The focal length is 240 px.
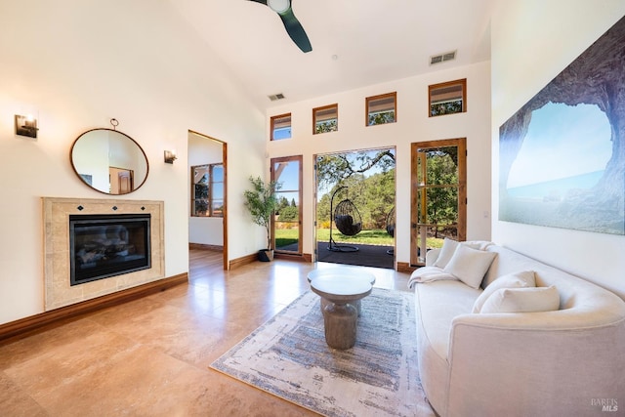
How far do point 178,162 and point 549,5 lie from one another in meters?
4.60

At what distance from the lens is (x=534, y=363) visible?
43.3 inches

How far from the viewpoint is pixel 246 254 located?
5309 mm

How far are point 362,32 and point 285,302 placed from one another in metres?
4.18

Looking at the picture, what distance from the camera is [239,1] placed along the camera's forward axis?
137 inches

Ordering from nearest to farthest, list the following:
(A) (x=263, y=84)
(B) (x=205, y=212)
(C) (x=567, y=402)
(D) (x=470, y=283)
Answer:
(C) (x=567, y=402) → (D) (x=470, y=283) → (A) (x=263, y=84) → (B) (x=205, y=212)

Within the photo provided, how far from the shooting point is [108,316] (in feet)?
8.96

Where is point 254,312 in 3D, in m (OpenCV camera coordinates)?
(-0.70, 1.24, 2.82)

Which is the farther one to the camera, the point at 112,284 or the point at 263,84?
the point at 263,84

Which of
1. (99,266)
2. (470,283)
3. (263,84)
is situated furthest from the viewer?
(263,84)

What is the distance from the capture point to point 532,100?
2.04 m

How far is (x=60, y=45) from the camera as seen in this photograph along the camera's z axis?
2.60 m

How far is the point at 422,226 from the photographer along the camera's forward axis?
4.44 meters

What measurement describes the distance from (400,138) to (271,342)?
407 cm

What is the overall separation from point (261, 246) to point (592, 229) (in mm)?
5366

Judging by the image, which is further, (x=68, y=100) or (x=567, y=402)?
(x=68, y=100)

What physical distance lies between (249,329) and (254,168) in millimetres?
3879

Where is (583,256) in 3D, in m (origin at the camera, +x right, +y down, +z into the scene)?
(1.71, 0.30, 1.49)

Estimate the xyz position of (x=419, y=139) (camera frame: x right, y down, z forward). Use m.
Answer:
(2.00, -1.30, 4.40)

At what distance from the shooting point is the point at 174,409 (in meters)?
1.46

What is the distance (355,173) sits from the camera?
28.2ft

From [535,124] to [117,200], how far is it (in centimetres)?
462

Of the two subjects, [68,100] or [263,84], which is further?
[263,84]
